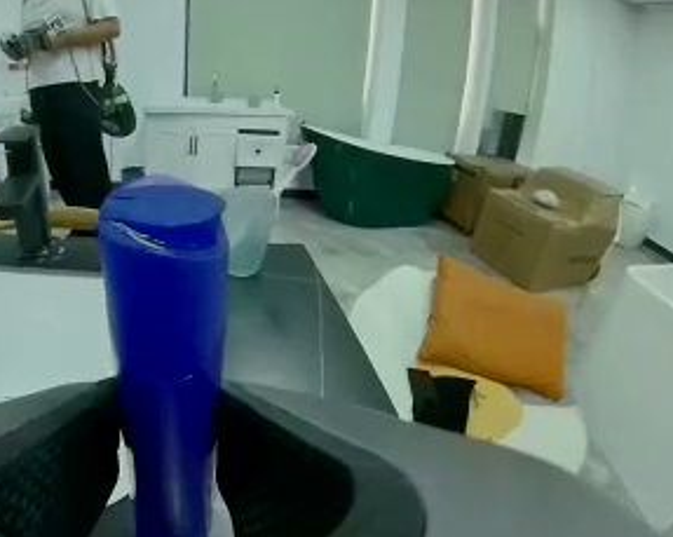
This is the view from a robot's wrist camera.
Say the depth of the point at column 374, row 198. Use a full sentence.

From the viewpoint of this photo, the point at column 374, row 198 is 8 feet away.

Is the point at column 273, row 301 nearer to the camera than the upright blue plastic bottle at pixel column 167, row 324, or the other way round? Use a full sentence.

Measured from the camera, the closer of the upright blue plastic bottle at pixel column 167, row 324 and the point at column 273, row 301 is the upright blue plastic bottle at pixel column 167, row 324.

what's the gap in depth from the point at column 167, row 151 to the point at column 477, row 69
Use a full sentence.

The difference in camera distance, the point at column 477, row 69 minus the point at column 167, row 151, is 3 feet.

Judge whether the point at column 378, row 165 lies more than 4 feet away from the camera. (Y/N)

Y

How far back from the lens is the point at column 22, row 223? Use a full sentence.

The depth of the point at column 22, row 223 is 1 foot.

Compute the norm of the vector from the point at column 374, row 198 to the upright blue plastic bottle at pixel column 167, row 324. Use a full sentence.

Between the point at column 374, row 198 and the upright blue plastic bottle at pixel column 167, row 324, the distance is 8 feet.

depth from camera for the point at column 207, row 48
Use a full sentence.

From the viewpoint of this photo, the point at column 207, row 48 is 7 feet away.

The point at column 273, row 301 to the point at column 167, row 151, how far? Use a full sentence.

In the real scene, the point at column 273, row 301 and the point at column 167, row 151 are separated by 7 feet, point to point.

